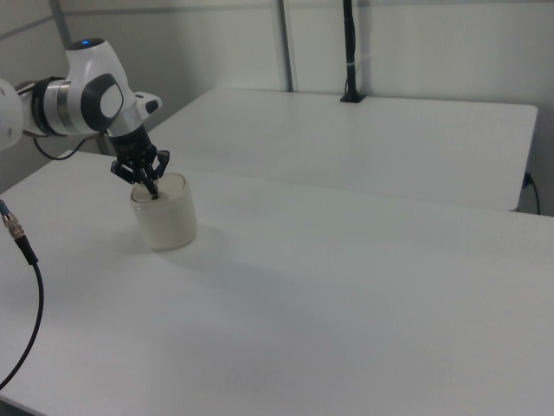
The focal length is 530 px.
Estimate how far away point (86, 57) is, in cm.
91.7
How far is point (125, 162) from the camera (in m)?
1.112
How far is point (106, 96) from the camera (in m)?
0.915
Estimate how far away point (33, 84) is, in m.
0.930
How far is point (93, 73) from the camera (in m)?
0.916
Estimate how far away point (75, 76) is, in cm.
90.5
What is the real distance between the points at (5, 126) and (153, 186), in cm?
48.4
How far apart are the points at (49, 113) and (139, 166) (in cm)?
25.4
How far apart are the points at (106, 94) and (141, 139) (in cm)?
16.6
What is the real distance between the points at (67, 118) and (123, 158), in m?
0.215
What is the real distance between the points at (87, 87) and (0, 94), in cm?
21.9
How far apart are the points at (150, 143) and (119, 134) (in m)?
0.081
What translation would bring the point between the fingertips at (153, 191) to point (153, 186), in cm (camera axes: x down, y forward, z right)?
-1.1, -2.3, 0.5
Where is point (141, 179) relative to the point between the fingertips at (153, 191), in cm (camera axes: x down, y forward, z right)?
-2.5, -4.1, -1.7
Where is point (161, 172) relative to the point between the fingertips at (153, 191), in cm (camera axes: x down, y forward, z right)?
-4.2, -4.9, 2.8
